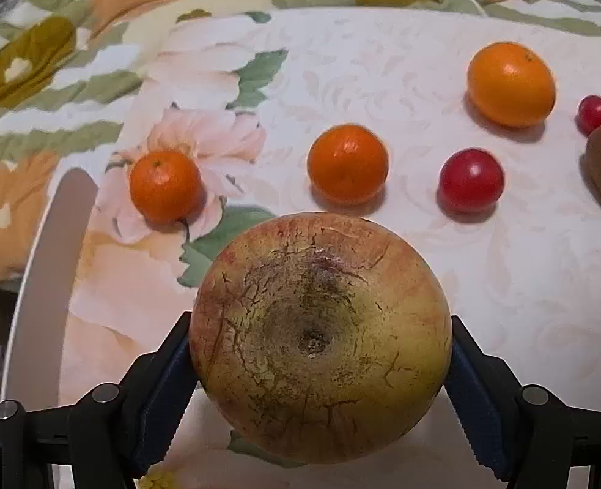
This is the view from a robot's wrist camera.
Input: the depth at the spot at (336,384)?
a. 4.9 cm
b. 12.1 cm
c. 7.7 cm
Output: c
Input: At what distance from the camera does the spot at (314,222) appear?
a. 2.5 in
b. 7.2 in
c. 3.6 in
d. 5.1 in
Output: c
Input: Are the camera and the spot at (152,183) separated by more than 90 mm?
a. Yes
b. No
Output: a
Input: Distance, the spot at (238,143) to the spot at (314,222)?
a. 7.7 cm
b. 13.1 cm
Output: b
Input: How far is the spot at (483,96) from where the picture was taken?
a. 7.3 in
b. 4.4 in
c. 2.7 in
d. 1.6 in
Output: a
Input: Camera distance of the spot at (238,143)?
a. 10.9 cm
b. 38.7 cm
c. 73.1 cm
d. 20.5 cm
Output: d
